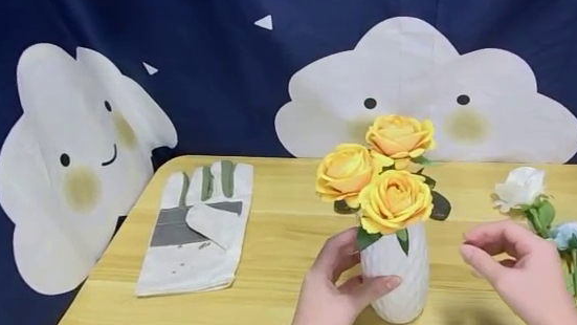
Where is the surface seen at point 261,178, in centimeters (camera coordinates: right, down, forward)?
(-4.0, 2.9, 77.6)

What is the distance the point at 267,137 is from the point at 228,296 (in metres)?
0.293

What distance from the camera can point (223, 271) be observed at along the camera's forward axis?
2.140 ft

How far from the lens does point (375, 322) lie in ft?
1.838

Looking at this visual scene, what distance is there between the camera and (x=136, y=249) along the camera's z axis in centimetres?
71.3

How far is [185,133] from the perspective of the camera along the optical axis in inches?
33.18

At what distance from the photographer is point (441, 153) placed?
2.383 feet

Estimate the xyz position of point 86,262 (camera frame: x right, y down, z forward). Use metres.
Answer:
(-0.262, 0.148, 0.699)

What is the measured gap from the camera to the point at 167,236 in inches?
28.34

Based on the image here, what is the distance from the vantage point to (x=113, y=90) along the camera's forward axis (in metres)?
0.804

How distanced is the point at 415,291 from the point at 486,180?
0.286 meters

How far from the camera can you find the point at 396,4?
1.951 ft

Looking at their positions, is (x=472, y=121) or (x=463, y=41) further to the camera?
(x=472, y=121)

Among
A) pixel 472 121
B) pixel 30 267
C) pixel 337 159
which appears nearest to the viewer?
pixel 337 159

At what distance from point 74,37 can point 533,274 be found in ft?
2.177

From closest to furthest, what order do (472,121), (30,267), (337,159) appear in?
(337,159) → (30,267) → (472,121)

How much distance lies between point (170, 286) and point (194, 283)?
32mm

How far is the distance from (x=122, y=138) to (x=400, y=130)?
1.716ft

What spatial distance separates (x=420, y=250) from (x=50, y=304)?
453mm

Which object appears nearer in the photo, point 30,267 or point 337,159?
point 337,159

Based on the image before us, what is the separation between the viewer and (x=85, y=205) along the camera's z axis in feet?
2.308

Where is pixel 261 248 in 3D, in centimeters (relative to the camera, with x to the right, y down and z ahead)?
(-3.5, 12.7, 66.5)

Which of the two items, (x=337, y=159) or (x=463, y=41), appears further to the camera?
(x=463, y=41)
